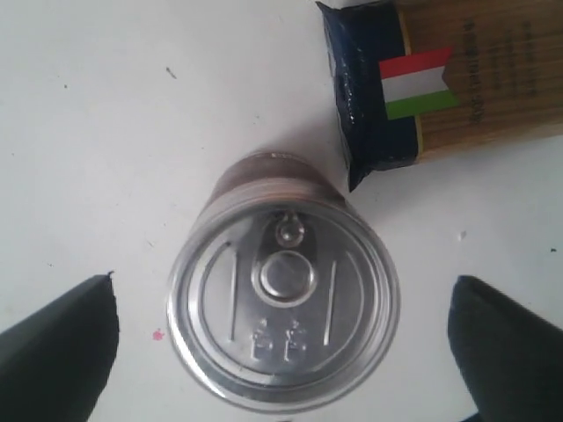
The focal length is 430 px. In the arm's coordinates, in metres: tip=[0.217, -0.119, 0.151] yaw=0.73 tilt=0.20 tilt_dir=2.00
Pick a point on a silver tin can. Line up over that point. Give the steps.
Silver tin can: at (284, 299)
Where the gripper would land: (282, 281)
Offset right in the picture ≈ 0.001 m
Offset up in the picture ≈ -0.006 m
Picture right, in the arm's axes = (cos(yaw), sin(yaw)) = (cos(0.73), sin(0.73)) = (0.745, 0.667)
Picture up, in the arm's axes = (-sin(yaw), cos(yaw)) = (-0.667, 0.745)
Move = offset right · picture right + offset up · picture up = 0.001 · (0.745, 0.667) + (-0.006) · (-0.667, 0.745) = (0.005, -0.004) m
Target = tip + move = (0.217, -0.119) + (0.005, -0.004) = (0.222, -0.123) m
Distance to move = √(0.005² + (-0.004)²) = 0.006 m
Lined up before moving (within 0.02 m)? 0.006 < 0.02, so yes
